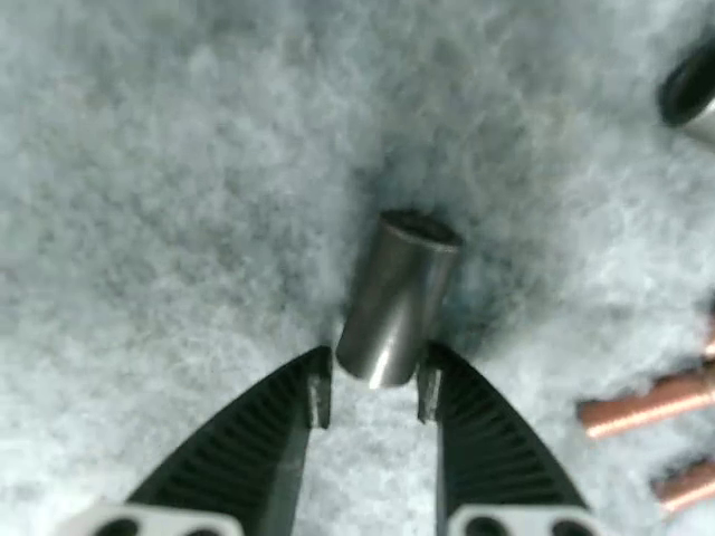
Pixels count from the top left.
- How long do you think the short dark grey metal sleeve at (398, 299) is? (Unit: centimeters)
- It measures roughly 3.7 centimeters.
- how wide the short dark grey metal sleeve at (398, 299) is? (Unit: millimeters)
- About 18 millimeters.
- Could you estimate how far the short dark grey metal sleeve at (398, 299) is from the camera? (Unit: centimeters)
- I'd estimate 10.0 centimeters.
